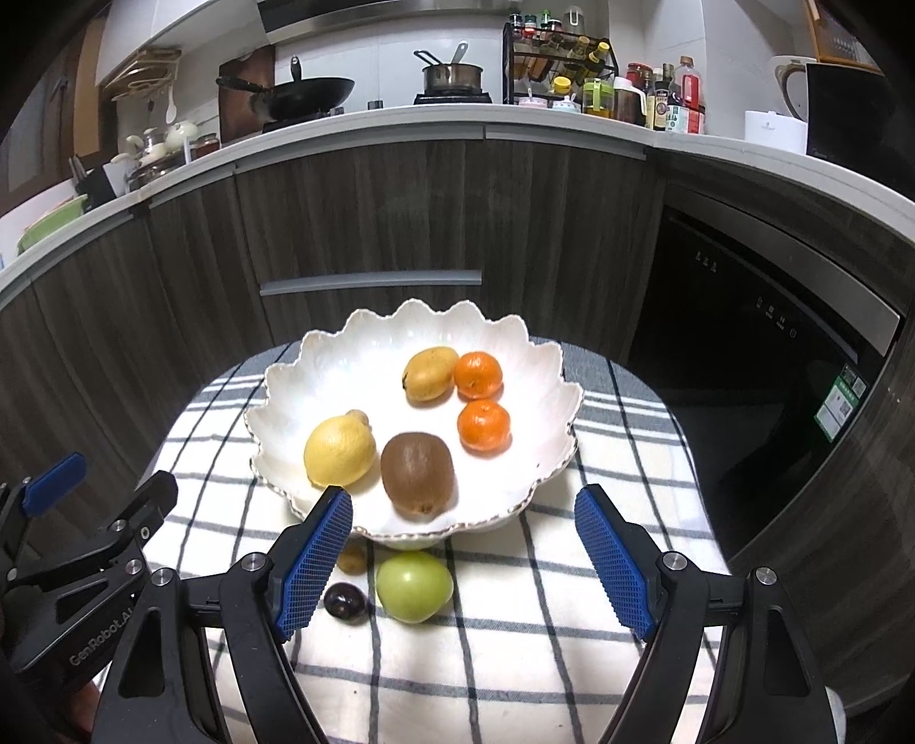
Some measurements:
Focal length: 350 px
Does the small yellow fruit @ (427,373) measure less than 10 centimetres from side to side?
Yes.

What's the minimum gripper opening that fits around the kiwi @ (417,469)? Reply in plain English.
The kiwi @ (417,469) is approximately 5.2 centimetres in width.

Find which of the kiwi @ (417,469) and the small yellow fruit @ (427,373) lies farther from the camera. Reply in plain English.
Depth comparison of the kiwi @ (417,469) and the small yellow fruit @ (427,373): the farther is the small yellow fruit.

Which one is more in the foreground, the green apple or the white scalloped bowl? Reply in plain English.
Measured from the camera, the closer of the green apple and the white scalloped bowl is the green apple.

please estimate depth for the lemon @ (341,443)
Reply in plain English.
The range from the camera to the lemon @ (341,443) is 25.2 centimetres.

